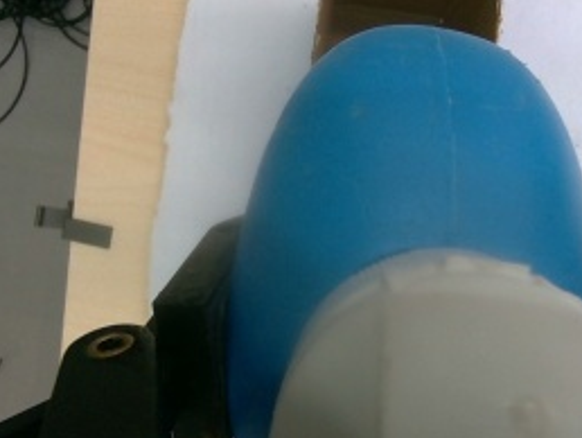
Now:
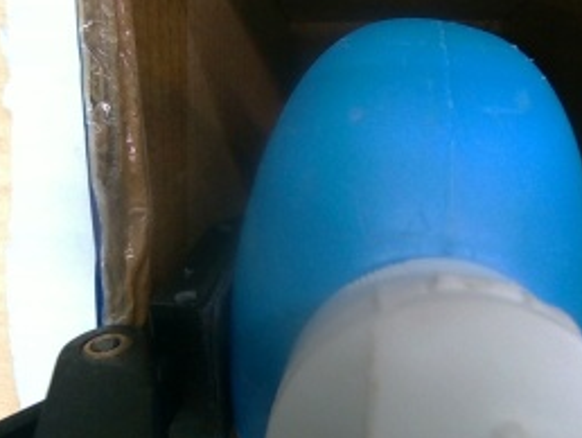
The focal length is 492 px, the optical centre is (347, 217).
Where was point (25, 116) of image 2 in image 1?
[174, 146]
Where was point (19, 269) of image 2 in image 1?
[157, 231]
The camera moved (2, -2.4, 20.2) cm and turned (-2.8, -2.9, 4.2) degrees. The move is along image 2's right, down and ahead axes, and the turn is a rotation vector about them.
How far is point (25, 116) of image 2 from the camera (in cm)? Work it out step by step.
Match in image 1: (174, 146)
Lens distortion: small
Corrected for the turn = (174, 146) rotated by (2.8, 2.9, -4.2) degrees = (195, 135)
Parallax in x = 195 - 25 = 170 px
Pixels from centre = 195 - 347 = -152 px
Depth = (focal length * move right - pixels from centre * move ahead) / parallax = (492 * 2 - (-152) * 20.2) / 170 = (984 - (-3070.4)) / 170 = 4054.4 / 170 = 23.8 cm
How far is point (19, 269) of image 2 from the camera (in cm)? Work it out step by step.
Match in image 1: (157, 231)
Lens distortion: small
Corrected for the turn = (157, 231) rotated by (2.8, 2.9, -4.2) degrees = (186, 220)
Parallax in x = 186 - 19 = 167 px
Pixels from centre = 186 - 347 = -161 px
Depth = (focal length * move right - pixels from centre * move ahead) / parallax = (492 * 2 - (-161) * 20.2) / 167 = (984 - (-3252.2)) / 167 = 4236.2 / 167 = 25.4 cm
